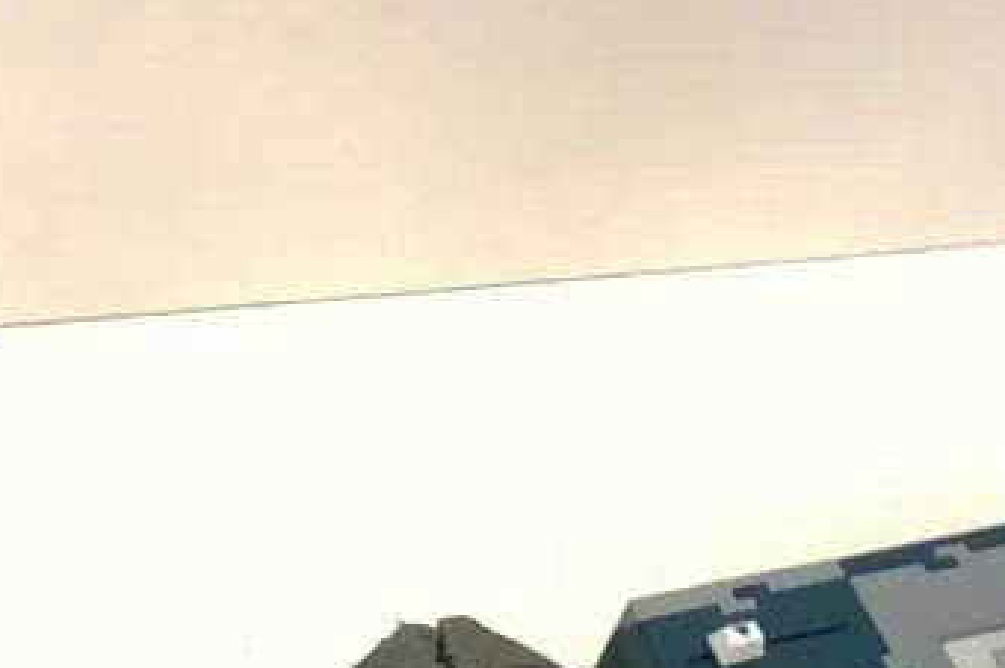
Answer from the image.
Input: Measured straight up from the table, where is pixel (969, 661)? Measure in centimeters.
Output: 8.5 cm
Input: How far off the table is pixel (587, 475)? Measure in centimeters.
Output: 0.0 cm
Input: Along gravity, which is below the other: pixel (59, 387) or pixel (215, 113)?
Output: pixel (59, 387)
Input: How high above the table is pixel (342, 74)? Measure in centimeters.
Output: 14.9 cm
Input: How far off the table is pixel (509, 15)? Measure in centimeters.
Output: 17.8 cm
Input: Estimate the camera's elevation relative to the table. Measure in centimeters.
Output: 52.3 cm
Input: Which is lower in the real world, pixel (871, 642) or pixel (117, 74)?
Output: pixel (871, 642)
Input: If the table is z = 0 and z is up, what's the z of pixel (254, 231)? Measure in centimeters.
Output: 5.5 cm
